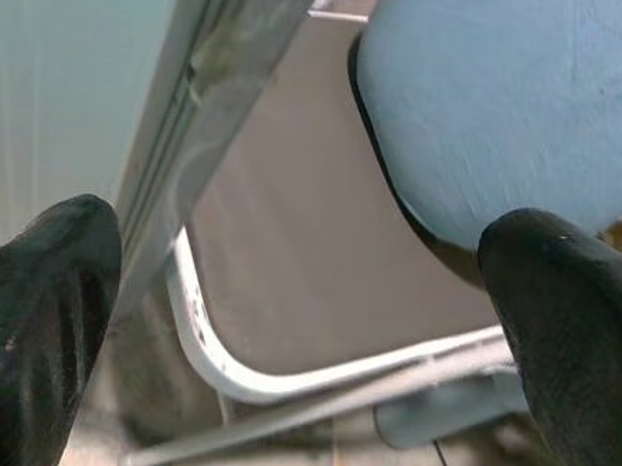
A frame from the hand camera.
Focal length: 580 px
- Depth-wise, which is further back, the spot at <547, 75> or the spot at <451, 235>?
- The spot at <451, 235>
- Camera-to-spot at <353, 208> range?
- 51.5 cm
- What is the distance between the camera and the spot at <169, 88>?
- 22.4 cm
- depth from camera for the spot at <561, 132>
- 43.2 cm
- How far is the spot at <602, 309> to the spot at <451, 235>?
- 45.0 cm
